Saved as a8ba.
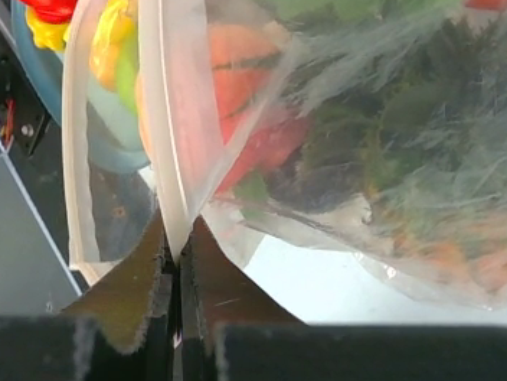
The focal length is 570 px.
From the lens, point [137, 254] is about 11.0 cm away.
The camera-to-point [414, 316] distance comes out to 35.4 cm.
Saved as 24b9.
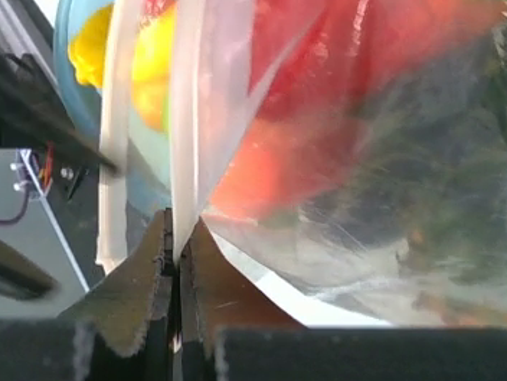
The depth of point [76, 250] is 59.6 cm.
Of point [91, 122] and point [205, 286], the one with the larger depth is point [91, 122].
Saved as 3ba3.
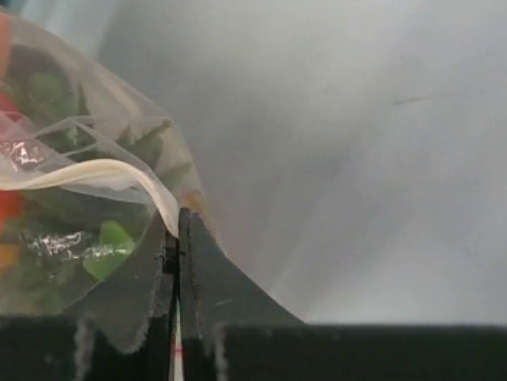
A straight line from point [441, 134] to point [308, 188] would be 7.6 cm long.
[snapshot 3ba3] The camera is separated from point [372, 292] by 31.6 cm.
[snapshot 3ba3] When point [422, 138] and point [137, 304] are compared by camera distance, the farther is point [422, 138].
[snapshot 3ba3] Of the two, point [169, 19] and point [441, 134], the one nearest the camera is point [441, 134].
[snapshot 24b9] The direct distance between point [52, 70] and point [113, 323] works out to 62.2 cm.
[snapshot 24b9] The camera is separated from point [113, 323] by 7.7 cm.
